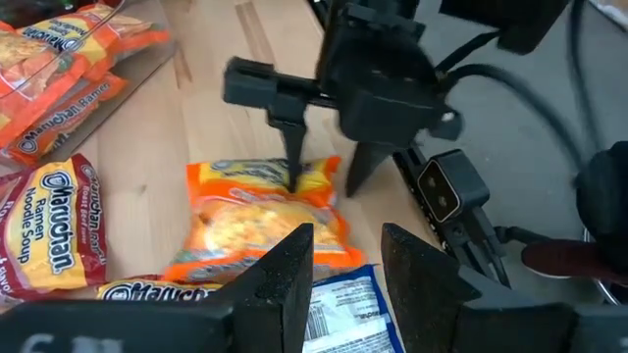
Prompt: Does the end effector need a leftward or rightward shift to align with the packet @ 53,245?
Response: Left

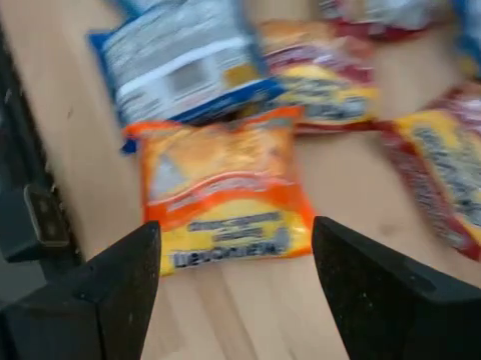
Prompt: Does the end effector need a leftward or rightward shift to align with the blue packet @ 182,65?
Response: Left

